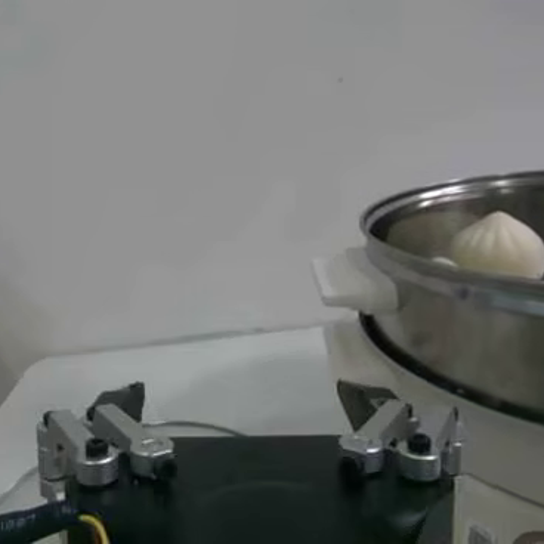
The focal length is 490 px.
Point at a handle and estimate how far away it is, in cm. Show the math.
Location: (355, 287)
Edge pixels: (321, 295), (385, 275)
Span in the image = sqrt((385 - 321)^2 + (295 - 275)^2) = 67 px
Real span: about 4.1 cm
Depth = focal length * real span / span in the image = 490 * 4.1 / 67 = 30.0 cm
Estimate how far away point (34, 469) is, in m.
0.485
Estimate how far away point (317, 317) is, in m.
0.697
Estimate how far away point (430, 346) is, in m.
0.276
